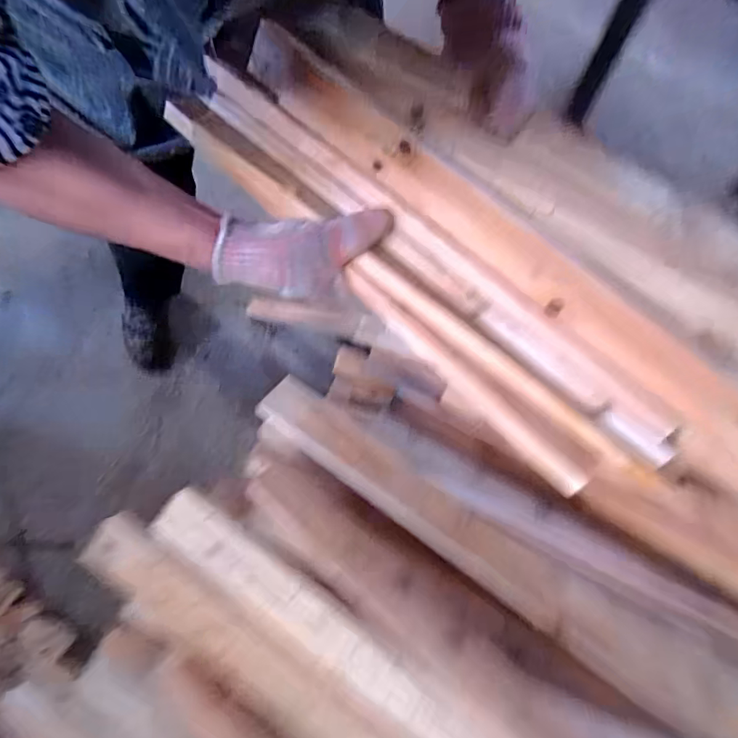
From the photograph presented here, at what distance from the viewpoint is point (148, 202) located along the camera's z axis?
35.8 centimetres

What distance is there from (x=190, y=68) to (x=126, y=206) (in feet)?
0.51

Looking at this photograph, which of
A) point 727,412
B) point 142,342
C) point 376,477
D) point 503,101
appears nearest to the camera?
point 727,412

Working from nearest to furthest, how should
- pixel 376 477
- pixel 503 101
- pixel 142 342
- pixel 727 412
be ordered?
pixel 727 412 → pixel 503 101 → pixel 376 477 → pixel 142 342

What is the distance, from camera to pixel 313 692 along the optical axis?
37.1 centimetres

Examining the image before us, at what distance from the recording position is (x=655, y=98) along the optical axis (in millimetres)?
1355

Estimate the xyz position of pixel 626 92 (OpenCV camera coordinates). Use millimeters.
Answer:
(724, -778, 1370)

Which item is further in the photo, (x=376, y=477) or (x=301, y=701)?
(x=376, y=477)

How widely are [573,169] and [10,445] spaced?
119.6cm

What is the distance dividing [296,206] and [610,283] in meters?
0.25

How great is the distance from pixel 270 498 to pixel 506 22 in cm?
44.4

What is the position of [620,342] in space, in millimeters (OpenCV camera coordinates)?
(186, -20, 361)

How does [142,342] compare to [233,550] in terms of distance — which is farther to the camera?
[142,342]

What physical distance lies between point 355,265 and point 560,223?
16.4cm

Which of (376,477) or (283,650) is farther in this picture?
(376,477)

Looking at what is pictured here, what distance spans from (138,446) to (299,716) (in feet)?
2.83

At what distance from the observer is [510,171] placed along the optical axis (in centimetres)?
39.6

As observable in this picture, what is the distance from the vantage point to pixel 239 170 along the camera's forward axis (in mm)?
416

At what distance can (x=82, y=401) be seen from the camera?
3.640 ft

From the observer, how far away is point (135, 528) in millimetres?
418

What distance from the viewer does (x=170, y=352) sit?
1146 millimetres

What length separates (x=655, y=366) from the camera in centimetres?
35.3

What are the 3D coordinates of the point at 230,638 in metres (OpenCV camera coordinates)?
(-0.110, 0.213, 0.385)
